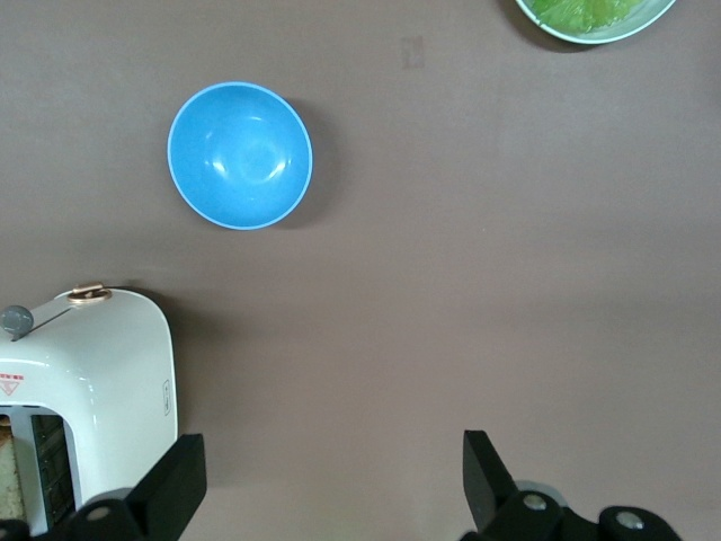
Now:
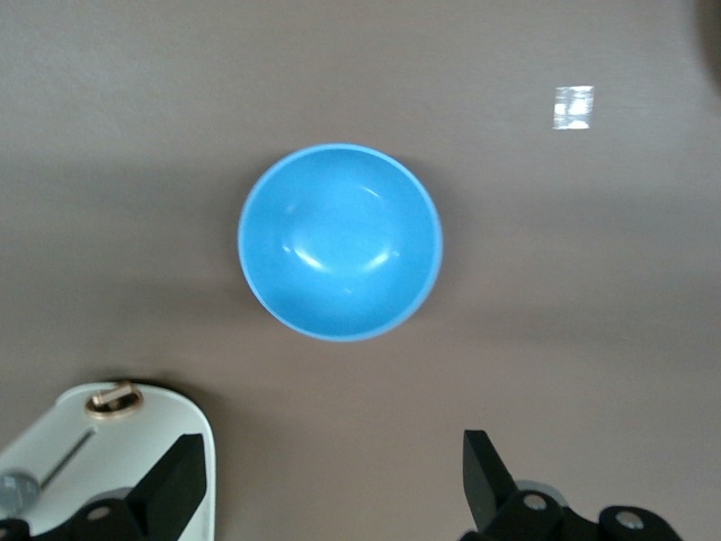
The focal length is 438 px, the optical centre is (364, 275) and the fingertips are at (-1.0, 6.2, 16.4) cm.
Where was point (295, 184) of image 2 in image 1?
[206, 115]
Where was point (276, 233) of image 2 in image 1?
[200, 157]
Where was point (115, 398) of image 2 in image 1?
[89, 290]
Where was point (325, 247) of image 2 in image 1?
[237, 165]
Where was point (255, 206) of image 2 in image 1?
[178, 133]
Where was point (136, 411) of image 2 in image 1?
[106, 300]
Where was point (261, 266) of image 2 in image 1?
[192, 182]
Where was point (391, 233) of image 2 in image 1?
[281, 149]
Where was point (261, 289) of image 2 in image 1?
[192, 198]
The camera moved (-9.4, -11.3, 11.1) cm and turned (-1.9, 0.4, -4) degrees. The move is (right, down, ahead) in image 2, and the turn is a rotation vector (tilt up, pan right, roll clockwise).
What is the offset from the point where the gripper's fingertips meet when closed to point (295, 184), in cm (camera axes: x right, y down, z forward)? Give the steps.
Match in image 1: (206, 115)
Lens distortion: small
With the camera's turn undone = (206, 115) rotated by (1.9, -0.4, 4) degrees = (213, 87)
Shift in y = 87 - 184 = -97 px
Pixels from centre = 87 - 275 = -188 px
Depth = (focal length * move down - pixels from centre * move ahead) / shift = (438 * (-11.3) - (-188) * 11.1) / (-97) = (-4949.4 - (-2086.8)) / (-97) = -2862.6 / (-97) = 29.5 cm
Right of the camera = (x - centre x) * depth / focal length = (295 - 364) * 29.5 / 438 = -4.6 cm
Down from the camera = (y - centre y) * depth / focal length = (184 - 275) * 29.5 / 438 = -6.1 cm
Offset = (right, down, depth) - fingertips = (-4.6, -6.1, 29.5) - (-1.0, 6.2, 16.4) = (-3.6, -12.3, 13.1) cm
Between the fingers? no
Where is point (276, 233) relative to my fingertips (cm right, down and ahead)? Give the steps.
Match in image 1: (200, 157)
Lens distortion: small
With the camera's turn undone = (200, 157) rotated by (1.9, -0.4, 4) degrees = (204, 130)
Shift in y = 130 - 233 = -103 px
Pixels from centre = 130 - 275 = -145 px
Depth = (focal length * move down - pixels from centre * move ahead) / shift = (438 * (-11.3) - (-145) * 11.1) / (-103) = (-4949.4 - (-1609.5)) / (-103) = -3339.9 / (-103) = 32.4 cm
Right of the camera = (x - centre x) * depth / focal length = (276 - 364) * 32.4 / 438 = -6.5 cm
Down from the camera = (y - centre y) * depth / focal length = (233 - 275) * 32.4 / 438 = -3.1 cm
Offset = (right, down, depth) - fingertips = (-6.5, -3.1, 32.4) - (-1.0, 6.2, 16.4) = (-5.5, -9.3, 16.0) cm
Between the fingers? no
